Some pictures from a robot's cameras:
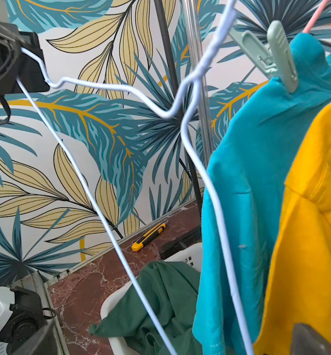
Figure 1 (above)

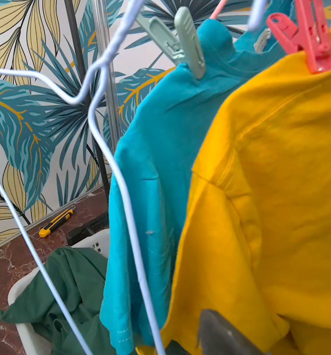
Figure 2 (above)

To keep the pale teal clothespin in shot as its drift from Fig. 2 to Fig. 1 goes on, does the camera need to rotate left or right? right
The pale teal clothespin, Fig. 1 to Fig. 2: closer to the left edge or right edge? left edge
